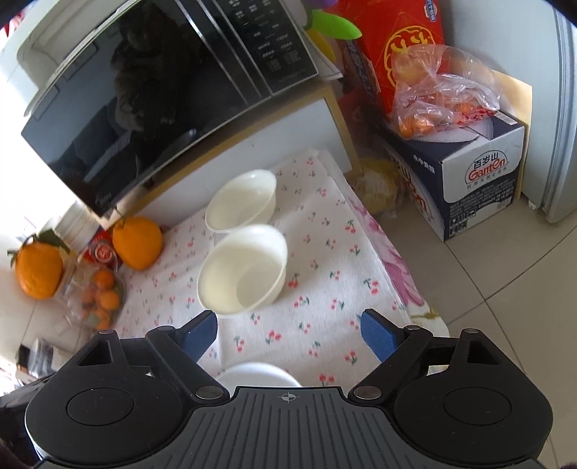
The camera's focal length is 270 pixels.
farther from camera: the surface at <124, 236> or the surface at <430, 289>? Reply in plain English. The surface at <430, 289>.
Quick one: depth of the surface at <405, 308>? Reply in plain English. Roughly 21.7 cm from the viewpoint.
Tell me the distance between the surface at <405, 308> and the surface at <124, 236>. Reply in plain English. About 42.3 cm.
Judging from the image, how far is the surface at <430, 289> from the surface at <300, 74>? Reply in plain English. I get 47.8 cm.
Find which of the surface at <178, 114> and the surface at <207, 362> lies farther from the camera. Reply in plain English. The surface at <178, 114>, by depth.
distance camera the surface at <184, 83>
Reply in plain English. I'd say 29.9 cm.
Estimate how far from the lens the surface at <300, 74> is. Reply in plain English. I'd estimate 32.1 cm.
